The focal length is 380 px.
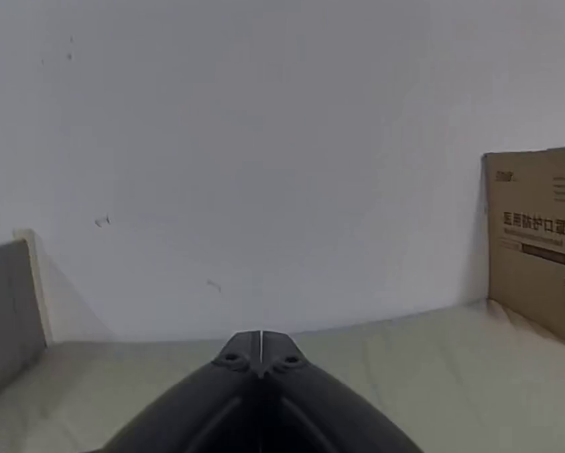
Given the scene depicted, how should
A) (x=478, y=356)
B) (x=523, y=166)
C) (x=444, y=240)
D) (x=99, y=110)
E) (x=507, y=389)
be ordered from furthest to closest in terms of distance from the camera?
1. (x=444, y=240)
2. (x=99, y=110)
3. (x=523, y=166)
4. (x=478, y=356)
5. (x=507, y=389)

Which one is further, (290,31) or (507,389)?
(290,31)

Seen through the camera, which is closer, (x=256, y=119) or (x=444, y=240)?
(x=256, y=119)

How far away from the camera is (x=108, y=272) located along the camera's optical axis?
1128mm

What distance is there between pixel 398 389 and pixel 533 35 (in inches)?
51.65

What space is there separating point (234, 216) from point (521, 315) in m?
0.95

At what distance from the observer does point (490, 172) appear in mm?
1160

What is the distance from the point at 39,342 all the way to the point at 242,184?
83.3 cm

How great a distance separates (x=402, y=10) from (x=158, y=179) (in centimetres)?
96.6

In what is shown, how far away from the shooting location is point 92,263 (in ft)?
3.67

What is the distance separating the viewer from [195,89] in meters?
1.08

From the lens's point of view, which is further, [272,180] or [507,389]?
[272,180]

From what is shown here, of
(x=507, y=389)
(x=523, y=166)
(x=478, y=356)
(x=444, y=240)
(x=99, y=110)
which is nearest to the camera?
(x=507, y=389)

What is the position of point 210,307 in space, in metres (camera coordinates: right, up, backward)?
(-0.223, -0.257, -1.167)

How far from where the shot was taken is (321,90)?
110.6cm

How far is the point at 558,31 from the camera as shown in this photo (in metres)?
1.12

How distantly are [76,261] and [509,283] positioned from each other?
4.584ft

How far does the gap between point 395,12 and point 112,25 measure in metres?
0.94

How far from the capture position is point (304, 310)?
1191 mm

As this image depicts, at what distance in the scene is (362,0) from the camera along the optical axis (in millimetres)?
1073

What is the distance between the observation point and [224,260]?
3.779ft

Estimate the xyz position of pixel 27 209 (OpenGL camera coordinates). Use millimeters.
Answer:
(-842, 30, -1079)

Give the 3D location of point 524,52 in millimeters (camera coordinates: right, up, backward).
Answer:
(910, 604, -1128)
